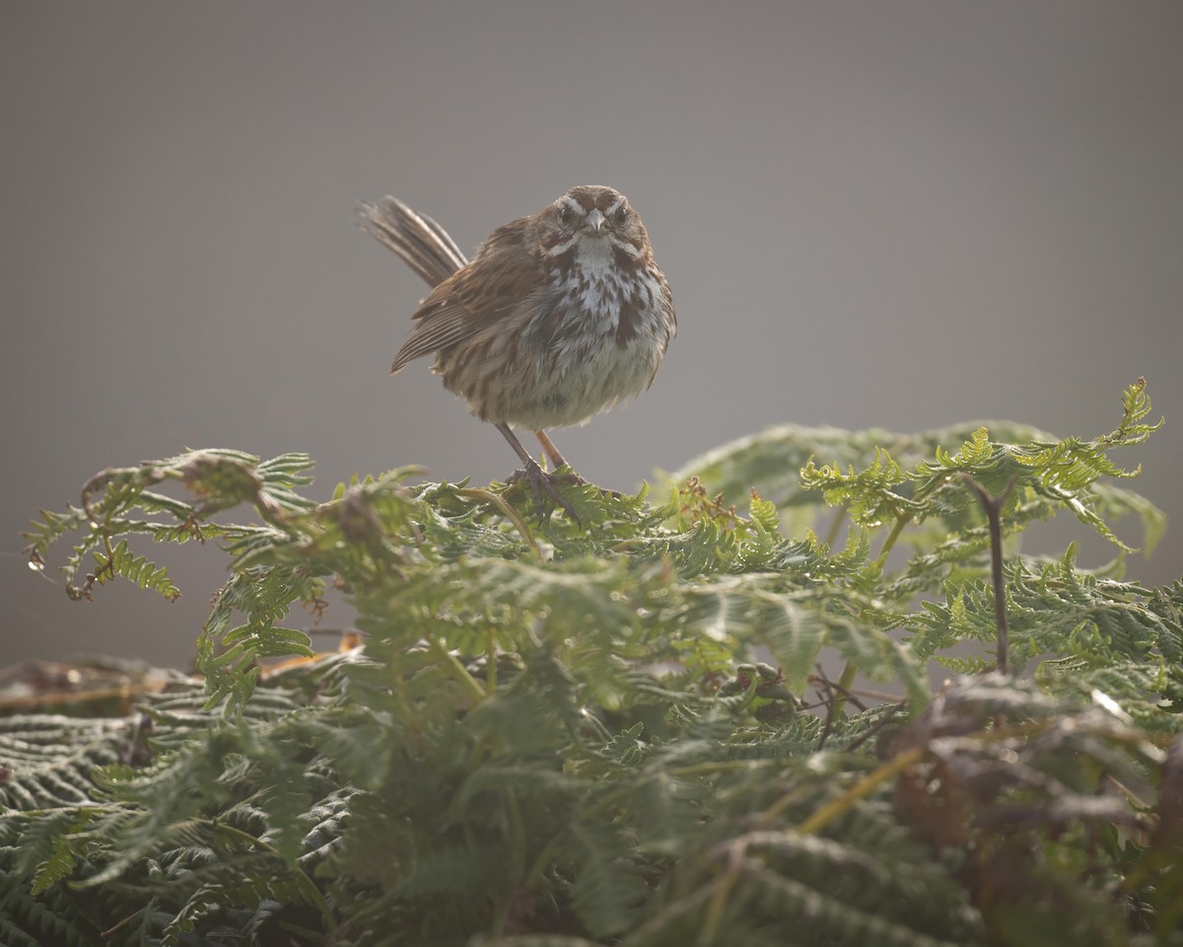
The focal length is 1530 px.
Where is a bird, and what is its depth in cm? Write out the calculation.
Pixel: (537, 318)
Opposite edges: (360, 213), (651, 384)
Apparent span = √((651 - 360)² + (384 - 213)²) = 338 px
Physical span ≈ 11.3 cm
Depth = focal length · physical span / apparent span = 1530 · 11.3 / 338 = 51.2 cm
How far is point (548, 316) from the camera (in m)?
0.503
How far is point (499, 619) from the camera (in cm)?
29.4
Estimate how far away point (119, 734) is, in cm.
37.4
